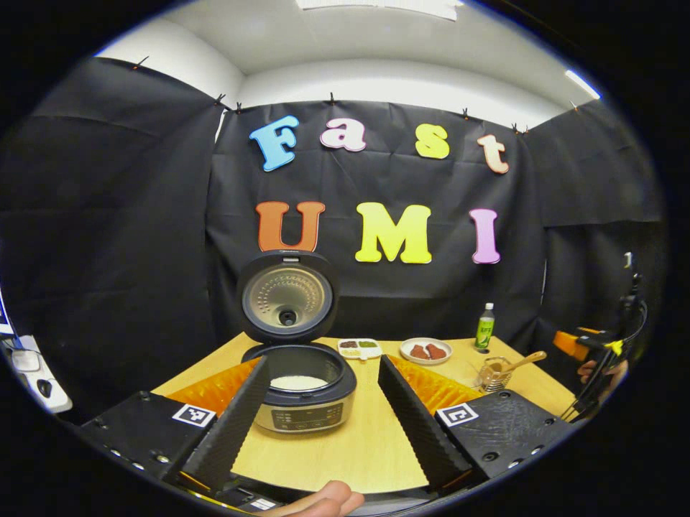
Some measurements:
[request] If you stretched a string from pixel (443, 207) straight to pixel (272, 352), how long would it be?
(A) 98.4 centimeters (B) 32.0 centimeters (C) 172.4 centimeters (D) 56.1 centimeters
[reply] (A) 98.4 centimeters
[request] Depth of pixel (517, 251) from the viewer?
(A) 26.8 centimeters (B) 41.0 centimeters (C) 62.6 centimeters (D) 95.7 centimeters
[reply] (D) 95.7 centimeters
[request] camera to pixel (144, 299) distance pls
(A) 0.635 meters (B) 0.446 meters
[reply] (A) 0.635 meters
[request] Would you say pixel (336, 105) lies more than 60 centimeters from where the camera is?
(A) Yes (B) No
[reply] (A) Yes
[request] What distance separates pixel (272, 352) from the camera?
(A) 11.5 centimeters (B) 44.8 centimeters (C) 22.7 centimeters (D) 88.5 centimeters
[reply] (B) 44.8 centimeters
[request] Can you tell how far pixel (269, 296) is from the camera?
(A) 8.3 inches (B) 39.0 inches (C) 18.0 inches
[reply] (C) 18.0 inches
